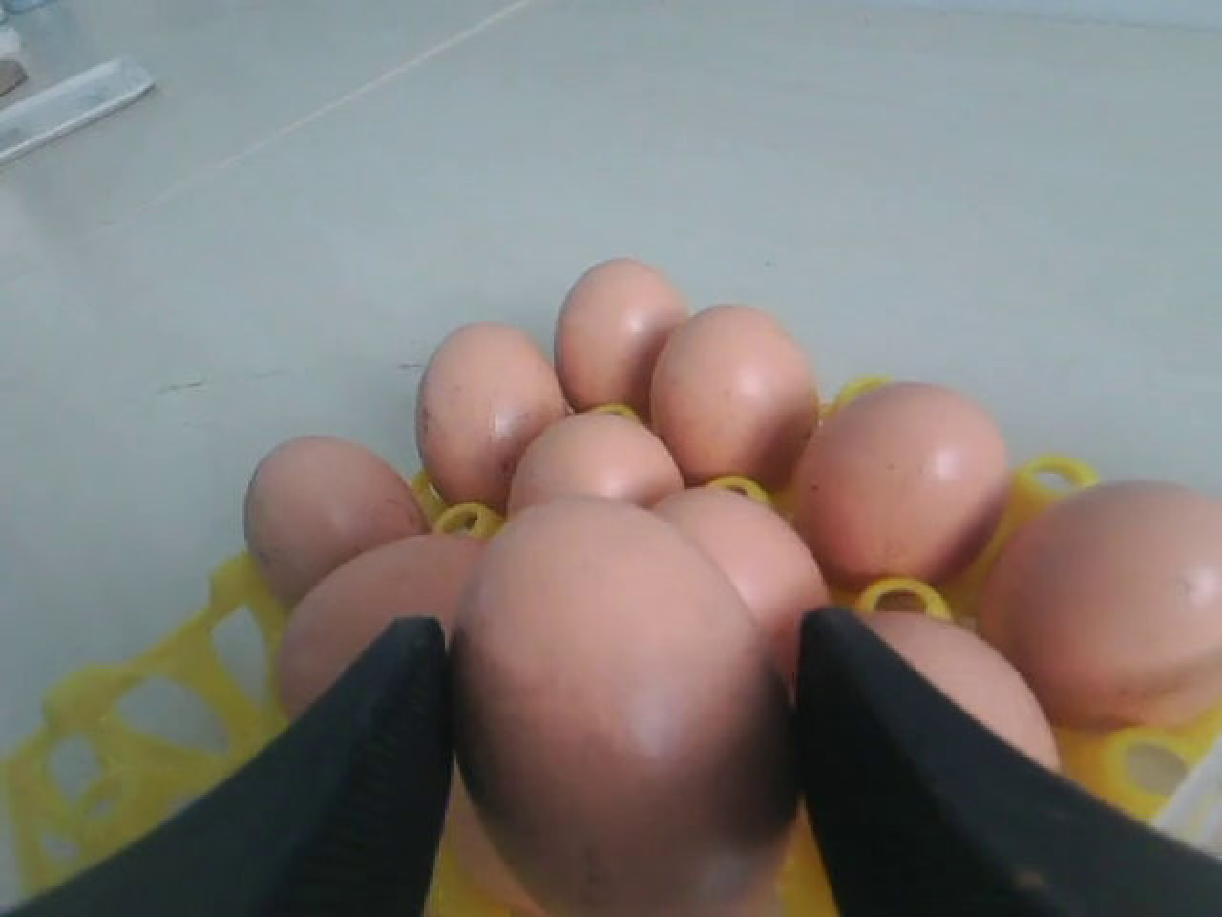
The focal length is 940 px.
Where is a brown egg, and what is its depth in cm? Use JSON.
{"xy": [325, 501], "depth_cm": 22.8}
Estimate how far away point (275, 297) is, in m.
0.483
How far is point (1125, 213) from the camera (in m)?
0.335
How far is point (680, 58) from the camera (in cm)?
57.1
